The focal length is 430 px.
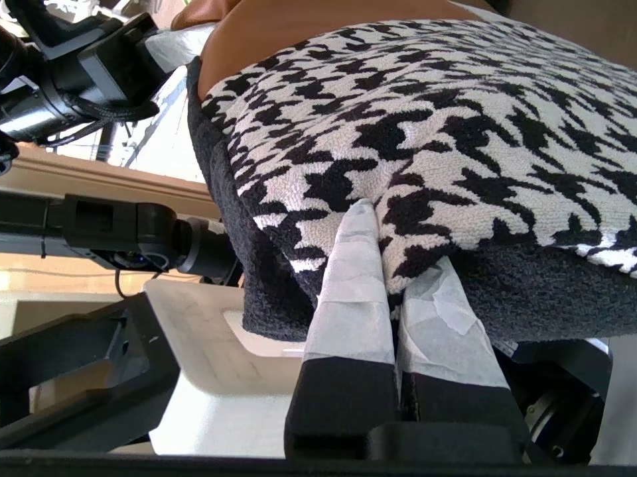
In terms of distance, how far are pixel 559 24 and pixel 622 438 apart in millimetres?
763

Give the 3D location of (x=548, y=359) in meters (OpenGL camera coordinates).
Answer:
(0.286, -0.150, -0.513)

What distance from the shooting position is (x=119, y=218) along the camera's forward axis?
580mm

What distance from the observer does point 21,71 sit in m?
0.382

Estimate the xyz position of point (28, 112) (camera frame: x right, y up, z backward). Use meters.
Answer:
(-0.263, 0.114, -0.401)

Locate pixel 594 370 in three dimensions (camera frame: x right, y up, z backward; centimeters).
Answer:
(32.3, -15.5, -47.9)

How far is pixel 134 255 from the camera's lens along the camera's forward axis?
1.985ft

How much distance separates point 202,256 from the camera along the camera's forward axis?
0.632 meters

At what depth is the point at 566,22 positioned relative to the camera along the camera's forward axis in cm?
80.7

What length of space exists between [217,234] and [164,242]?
0.082 metres

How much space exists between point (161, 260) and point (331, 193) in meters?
0.504

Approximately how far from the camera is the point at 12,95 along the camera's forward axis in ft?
1.302

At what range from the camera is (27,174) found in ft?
4.090

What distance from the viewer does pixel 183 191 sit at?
5.079ft

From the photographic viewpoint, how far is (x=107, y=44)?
348mm

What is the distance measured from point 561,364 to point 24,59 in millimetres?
645
